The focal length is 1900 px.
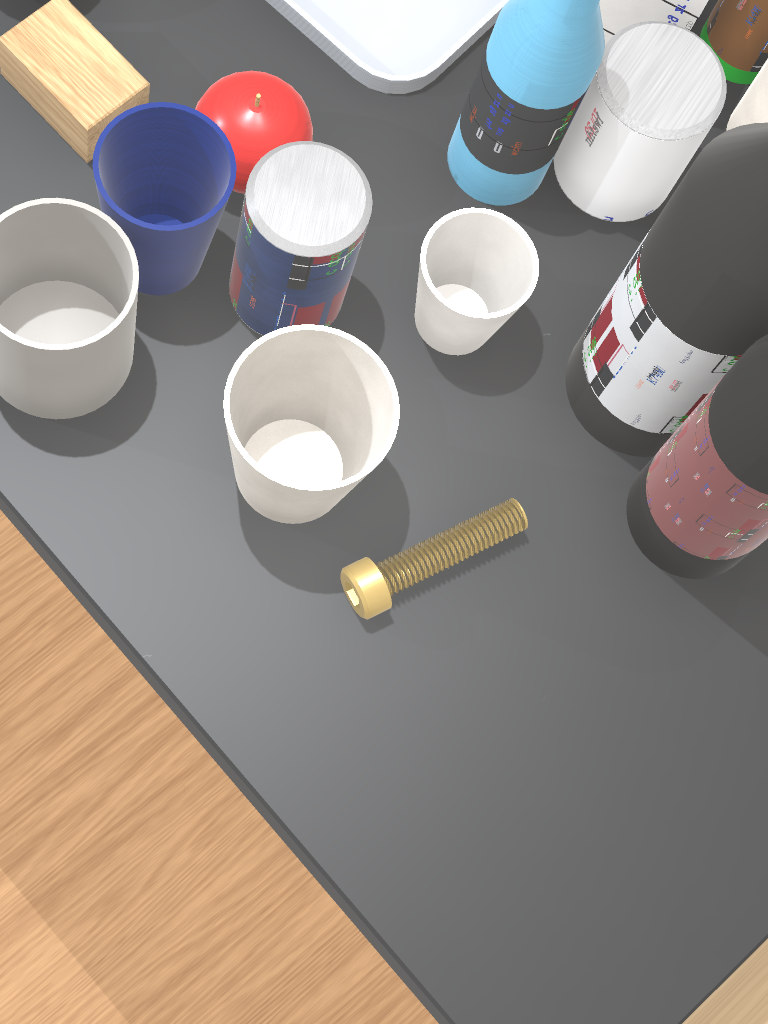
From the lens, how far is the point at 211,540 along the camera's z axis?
3.422ft

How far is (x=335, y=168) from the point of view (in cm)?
98.6

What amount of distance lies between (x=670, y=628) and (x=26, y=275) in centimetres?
40.9

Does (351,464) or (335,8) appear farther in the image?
(335,8)

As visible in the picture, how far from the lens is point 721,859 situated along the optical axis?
1.033 metres

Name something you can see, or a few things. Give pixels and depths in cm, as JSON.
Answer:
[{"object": "block", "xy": [70, 74], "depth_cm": 106.9}]

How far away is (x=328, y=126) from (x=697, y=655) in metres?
0.379

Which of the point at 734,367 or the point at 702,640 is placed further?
the point at 702,640

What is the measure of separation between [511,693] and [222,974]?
94.3cm

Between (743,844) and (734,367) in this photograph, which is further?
(743,844)

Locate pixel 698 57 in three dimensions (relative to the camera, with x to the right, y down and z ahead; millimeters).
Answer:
(174, -252, 1054)

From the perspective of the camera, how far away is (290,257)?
0.977 metres

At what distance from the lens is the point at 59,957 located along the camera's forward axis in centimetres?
186.5

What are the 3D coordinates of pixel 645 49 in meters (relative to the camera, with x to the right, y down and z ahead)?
(0.144, -0.256, 1.051)

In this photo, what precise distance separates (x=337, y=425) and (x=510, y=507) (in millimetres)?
106

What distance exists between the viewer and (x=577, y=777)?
103.4 cm

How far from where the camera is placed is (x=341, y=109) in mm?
1135

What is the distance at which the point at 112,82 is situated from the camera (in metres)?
1.072
